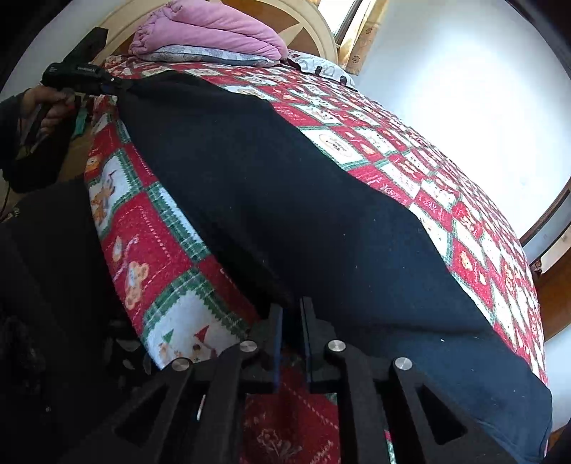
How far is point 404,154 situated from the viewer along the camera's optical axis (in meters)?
0.459

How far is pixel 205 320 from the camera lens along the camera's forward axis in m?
0.120

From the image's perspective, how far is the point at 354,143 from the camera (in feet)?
1.075

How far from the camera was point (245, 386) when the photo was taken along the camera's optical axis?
0.063 metres

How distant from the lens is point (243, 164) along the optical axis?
183 millimetres

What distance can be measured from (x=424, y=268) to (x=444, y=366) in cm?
9.2

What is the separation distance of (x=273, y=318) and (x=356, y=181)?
186 mm

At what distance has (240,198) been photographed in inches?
6.47

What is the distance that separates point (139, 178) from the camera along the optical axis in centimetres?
16.6

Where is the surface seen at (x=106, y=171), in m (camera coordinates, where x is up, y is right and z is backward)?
(0.081, -0.199, -0.168)

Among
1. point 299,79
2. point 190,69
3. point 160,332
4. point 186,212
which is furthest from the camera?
point 299,79

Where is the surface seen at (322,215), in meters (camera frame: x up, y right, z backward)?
(0.024, 0.028, -0.174)

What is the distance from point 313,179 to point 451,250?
0.686 ft

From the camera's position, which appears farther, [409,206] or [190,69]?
[190,69]

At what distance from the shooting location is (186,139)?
0.607ft

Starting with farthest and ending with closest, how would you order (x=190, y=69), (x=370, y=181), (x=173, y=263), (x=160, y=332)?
(x=190, y=69) → (x=370, y=181) → (x=173, y=263) → (x=160, y=332)

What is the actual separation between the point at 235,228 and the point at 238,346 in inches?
3.61

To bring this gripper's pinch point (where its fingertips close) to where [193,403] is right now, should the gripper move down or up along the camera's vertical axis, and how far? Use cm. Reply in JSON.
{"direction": "down", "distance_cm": 1.9}

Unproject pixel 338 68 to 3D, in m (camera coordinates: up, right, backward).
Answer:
(1.102, 0.316, -1.004)

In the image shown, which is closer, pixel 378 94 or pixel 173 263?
pixel 173 263

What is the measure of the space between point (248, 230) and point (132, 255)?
0.091m

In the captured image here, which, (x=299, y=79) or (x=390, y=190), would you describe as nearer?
(x=390, y=190)

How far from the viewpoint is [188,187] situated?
16.3 centimetres

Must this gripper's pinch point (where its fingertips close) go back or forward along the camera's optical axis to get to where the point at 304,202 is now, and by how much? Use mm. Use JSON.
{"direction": "forward", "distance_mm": 47}

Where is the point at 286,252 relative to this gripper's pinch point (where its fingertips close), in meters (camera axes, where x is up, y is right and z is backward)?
(0.032, -0.002, -0.020)

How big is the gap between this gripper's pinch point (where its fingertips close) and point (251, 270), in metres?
0.034

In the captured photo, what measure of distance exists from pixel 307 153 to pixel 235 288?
6.41 inches
